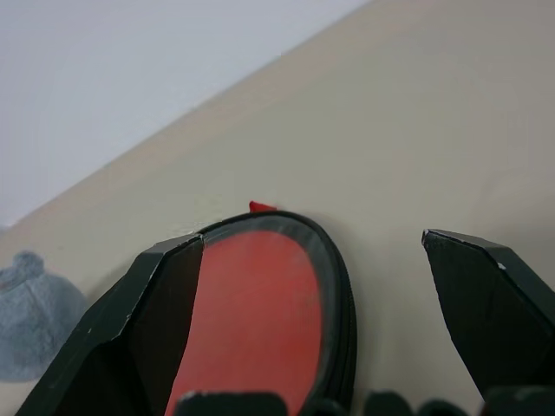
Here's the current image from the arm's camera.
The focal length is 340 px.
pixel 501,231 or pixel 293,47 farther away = pixel 293,47
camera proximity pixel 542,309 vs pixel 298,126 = pixel 542,309
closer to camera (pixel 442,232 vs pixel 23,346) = pixel 442,232
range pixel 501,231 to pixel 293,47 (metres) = 0.449
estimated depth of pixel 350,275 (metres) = 0.185
